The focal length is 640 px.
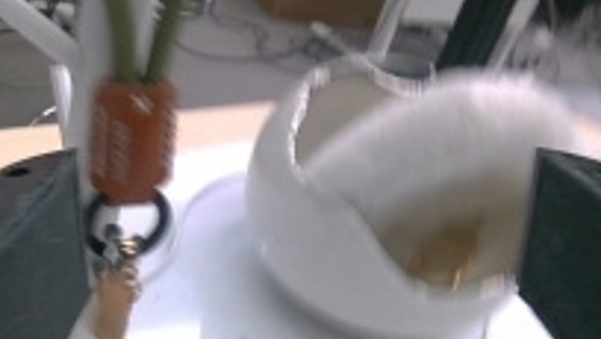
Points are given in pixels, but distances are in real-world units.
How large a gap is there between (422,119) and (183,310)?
0.438 ft

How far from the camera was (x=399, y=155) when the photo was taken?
23.2 centimetres

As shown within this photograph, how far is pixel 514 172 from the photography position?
9.54 inches

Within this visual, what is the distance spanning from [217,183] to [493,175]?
6.94 inches

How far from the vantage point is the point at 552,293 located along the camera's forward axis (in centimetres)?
9.8

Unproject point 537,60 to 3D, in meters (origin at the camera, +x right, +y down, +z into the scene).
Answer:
(1.224, -0.565, 3.451)

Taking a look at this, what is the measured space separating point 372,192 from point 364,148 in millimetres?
18

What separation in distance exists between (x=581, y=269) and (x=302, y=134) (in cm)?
19.2

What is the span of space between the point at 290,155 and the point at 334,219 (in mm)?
33

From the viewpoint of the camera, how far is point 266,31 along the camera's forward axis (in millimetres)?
2675

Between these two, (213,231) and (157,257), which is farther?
(213,231)

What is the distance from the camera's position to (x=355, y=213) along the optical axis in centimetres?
24.3

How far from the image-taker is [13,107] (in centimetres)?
162.0

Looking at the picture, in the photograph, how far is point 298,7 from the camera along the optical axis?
8.996 ft

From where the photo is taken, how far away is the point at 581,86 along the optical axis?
329.9cm

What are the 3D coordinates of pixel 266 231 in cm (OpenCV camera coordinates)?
(-1.5, 2.6, 27.0)

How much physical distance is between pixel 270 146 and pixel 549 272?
182 mm

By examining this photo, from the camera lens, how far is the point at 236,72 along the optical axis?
223.8 cm

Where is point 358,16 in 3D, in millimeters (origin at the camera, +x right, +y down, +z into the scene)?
(246, -676, 2879)
